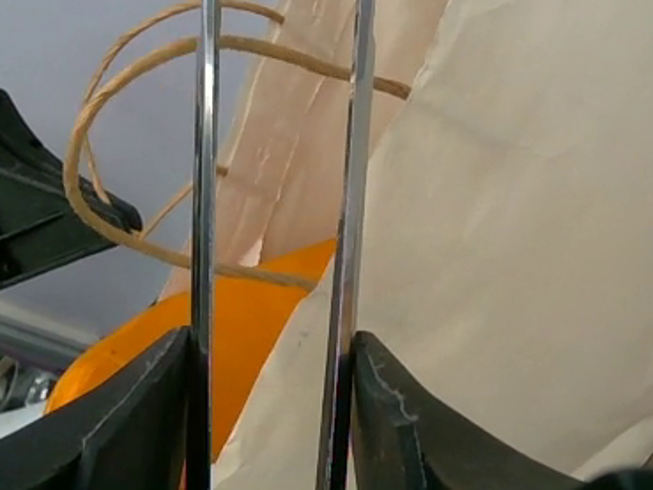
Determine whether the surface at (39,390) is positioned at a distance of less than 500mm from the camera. nope
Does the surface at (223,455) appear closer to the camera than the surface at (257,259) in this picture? yep
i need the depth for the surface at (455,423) 94mm
